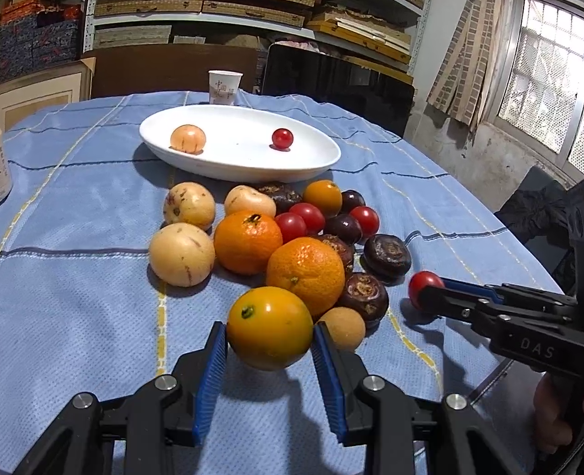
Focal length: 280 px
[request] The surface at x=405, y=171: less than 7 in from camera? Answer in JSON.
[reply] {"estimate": false}
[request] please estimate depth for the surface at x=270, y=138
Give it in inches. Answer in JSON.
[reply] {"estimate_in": 16.0}
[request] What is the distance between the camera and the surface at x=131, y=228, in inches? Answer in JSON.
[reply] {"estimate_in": 7.8}
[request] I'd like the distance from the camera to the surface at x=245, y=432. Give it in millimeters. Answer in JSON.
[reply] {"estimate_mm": 105}
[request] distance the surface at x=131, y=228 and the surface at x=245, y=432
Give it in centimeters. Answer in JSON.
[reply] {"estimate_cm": 17.2}
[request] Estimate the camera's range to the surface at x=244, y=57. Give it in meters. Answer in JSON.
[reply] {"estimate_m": 1.208}
